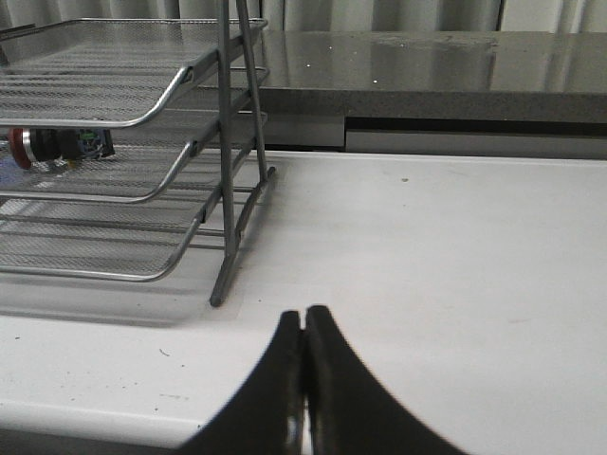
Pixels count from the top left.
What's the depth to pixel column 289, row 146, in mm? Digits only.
707

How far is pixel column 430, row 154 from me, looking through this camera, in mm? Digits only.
683

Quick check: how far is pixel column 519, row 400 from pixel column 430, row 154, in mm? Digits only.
434

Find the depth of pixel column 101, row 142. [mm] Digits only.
401

